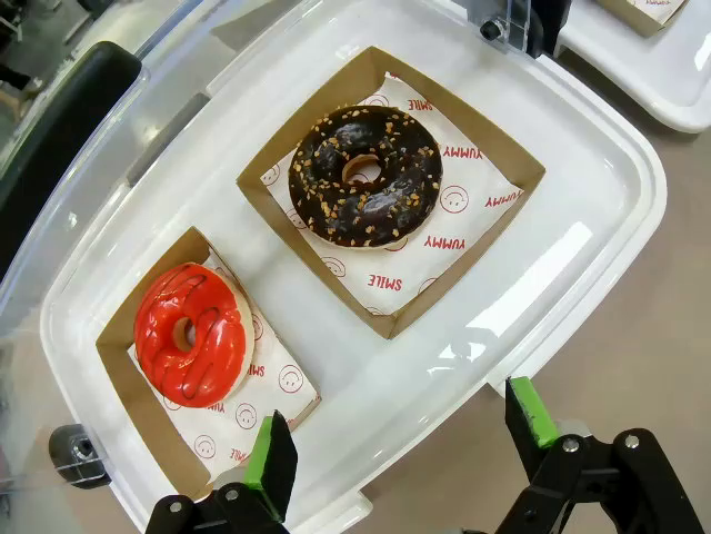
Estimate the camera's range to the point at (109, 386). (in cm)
28 cm
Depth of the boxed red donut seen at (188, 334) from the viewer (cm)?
25 cm
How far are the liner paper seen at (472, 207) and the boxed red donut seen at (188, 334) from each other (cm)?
20 cm
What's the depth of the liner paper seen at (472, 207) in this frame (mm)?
242 mm
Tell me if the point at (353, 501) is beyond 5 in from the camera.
Yes
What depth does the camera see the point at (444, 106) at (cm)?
24 cm
